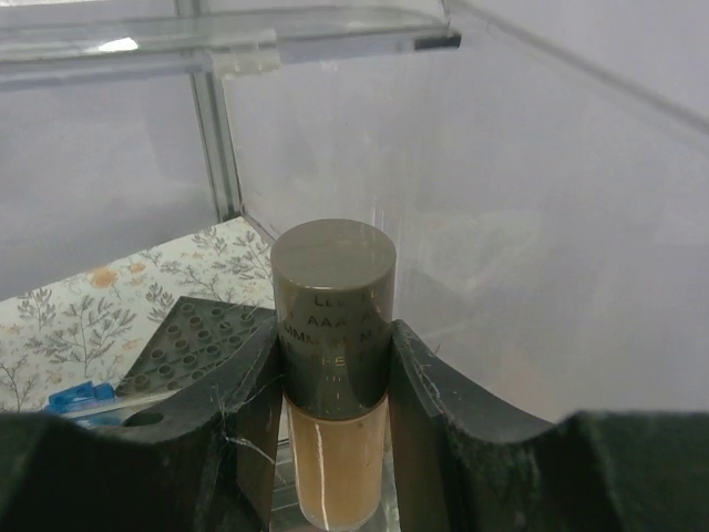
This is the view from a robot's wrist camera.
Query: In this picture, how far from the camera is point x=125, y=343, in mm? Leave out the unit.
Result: 463
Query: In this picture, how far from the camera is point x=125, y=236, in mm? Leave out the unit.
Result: 617
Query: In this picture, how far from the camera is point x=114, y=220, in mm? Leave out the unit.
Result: 597
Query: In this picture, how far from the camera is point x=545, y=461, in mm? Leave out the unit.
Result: 41
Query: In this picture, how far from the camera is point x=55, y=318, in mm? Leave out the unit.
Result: 487
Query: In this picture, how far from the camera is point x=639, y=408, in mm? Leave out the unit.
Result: 273
